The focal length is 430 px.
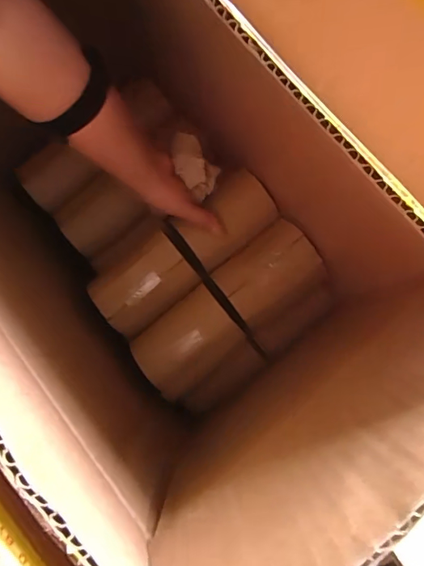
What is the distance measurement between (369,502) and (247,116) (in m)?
0.40

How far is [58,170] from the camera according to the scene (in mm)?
576

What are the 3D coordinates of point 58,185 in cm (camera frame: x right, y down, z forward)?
(-20.7, -13.3, 57.4)

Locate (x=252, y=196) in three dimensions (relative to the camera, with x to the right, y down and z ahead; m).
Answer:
(0.046, -0.101, 0.486)

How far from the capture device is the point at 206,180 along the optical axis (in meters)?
0.45

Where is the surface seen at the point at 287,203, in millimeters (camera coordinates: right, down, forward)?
(85, -91, 477)

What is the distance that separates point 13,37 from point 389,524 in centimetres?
32.4

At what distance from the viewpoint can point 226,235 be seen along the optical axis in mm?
493

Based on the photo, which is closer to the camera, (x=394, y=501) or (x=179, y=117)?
(x=394, y=501)

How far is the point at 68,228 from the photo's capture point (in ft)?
1.87

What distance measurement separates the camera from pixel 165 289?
1.590 feet

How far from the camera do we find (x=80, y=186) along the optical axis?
578mm

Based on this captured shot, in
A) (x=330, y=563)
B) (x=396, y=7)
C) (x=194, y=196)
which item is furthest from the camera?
(x=194, y=196)

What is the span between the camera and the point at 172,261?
476mm

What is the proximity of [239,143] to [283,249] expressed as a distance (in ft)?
0.44

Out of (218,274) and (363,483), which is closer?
(363,483)

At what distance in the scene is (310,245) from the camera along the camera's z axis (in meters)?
0.47

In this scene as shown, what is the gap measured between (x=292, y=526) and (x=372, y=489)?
38 millimetres

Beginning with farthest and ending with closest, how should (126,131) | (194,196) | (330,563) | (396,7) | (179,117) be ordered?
(179,117) > (194,196) > (126,131) > (396,7) > (330,563)

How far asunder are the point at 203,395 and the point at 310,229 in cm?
22.7

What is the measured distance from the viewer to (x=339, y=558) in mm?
158

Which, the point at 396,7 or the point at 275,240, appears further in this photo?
the point at 275,240

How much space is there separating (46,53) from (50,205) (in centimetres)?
30.5
